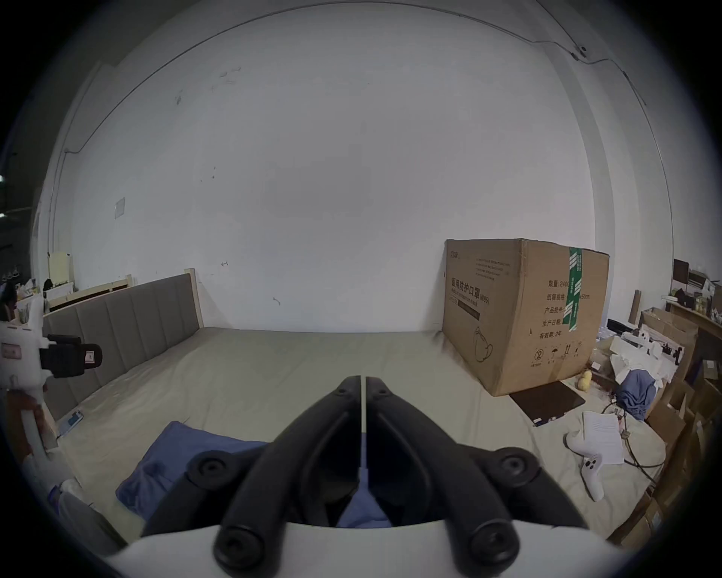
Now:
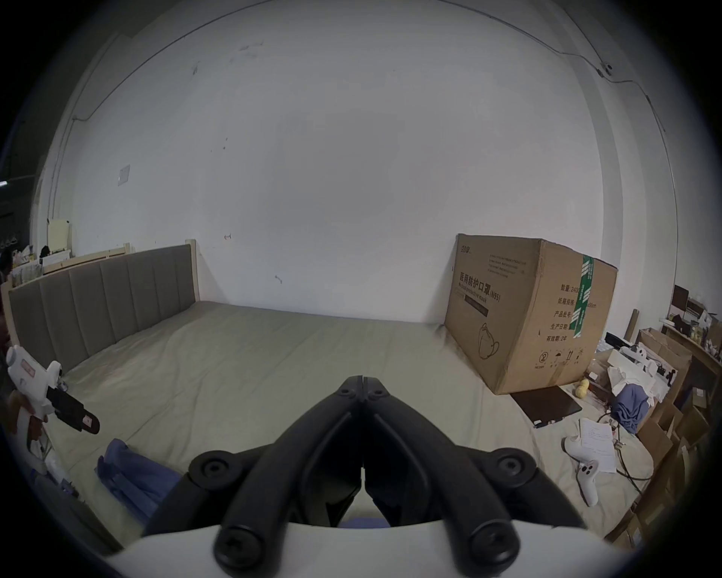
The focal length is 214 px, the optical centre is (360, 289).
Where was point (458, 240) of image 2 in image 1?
[446, 246]
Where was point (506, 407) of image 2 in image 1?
[505, 408]
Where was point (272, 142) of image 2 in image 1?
[258, 169]
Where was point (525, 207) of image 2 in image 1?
[512, 205]
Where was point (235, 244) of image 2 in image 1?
[232, 270]
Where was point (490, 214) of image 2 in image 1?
[476, 216]
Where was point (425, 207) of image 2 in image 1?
[411, 218]
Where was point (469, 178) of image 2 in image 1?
[452, 183]
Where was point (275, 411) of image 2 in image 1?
[278, 427]
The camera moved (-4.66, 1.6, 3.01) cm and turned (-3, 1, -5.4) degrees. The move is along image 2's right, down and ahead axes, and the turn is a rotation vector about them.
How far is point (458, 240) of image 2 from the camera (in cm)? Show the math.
Same point in image 1: (446, 246)
Lens distortion: too large to triangulate
Depth ~ 102.9 cm
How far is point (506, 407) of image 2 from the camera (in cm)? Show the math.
Same point in image 1: (505, 408)
Lens distortion: too large to triangulate
Depth ~ 48.2 cm
